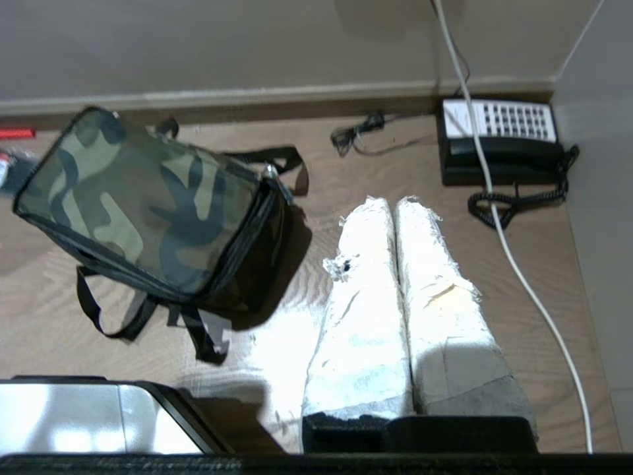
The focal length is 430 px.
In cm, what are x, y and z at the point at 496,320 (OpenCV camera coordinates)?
(28.5, 13.1, 65.0)

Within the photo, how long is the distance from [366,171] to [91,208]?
17.17 inches

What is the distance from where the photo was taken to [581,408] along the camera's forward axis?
0.592m

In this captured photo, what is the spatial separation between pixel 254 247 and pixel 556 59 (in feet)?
1.917

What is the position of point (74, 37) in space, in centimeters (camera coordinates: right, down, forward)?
(-36.1, -30.1, 67.3)

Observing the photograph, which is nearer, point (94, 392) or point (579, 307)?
point (94, 392)

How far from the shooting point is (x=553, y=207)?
70.3 cm

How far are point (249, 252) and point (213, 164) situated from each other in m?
0.142

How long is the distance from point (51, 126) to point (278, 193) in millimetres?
551

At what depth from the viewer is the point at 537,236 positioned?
690 mm

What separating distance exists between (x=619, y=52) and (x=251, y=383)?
70.7 centimetres

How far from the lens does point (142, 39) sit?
2.215 feet

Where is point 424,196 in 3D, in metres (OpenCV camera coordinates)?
(0.195, -0.072, 0.752)

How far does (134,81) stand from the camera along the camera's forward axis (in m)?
0.758

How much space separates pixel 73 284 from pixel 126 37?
1.346ft

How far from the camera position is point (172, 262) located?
553mm

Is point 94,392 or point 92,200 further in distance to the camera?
point 92,200

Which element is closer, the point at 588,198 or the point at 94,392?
the point at 94,392

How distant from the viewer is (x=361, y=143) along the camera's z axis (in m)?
0.792

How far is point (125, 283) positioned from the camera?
22.69 inches

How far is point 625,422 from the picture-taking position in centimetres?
56.2
